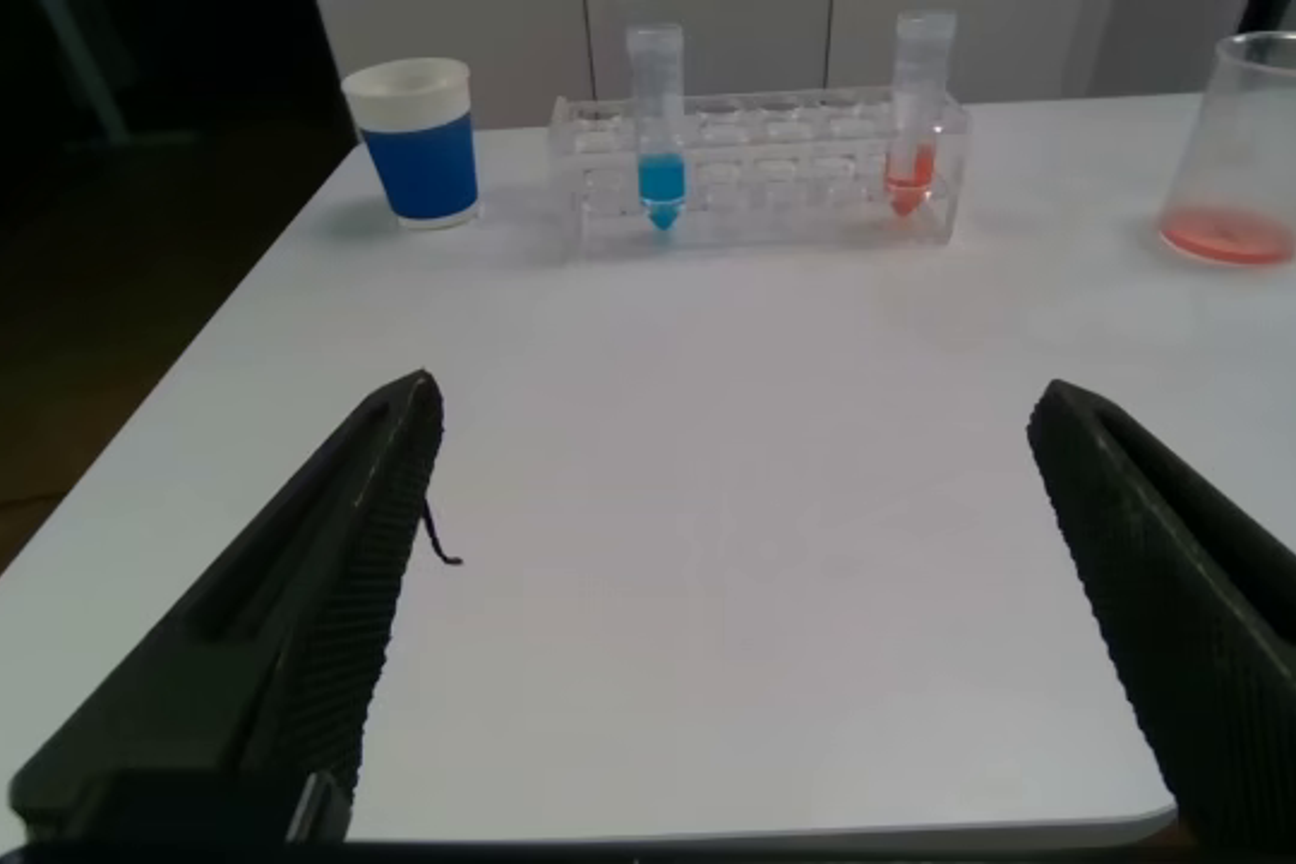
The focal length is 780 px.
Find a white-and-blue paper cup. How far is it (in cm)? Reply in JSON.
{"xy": [406, 94], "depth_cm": 45.6}
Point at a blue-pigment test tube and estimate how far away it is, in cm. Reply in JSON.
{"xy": [658, 37], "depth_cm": 41.8}
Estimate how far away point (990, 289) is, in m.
0.43
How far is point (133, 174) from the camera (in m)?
2.64
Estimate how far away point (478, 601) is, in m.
0.28
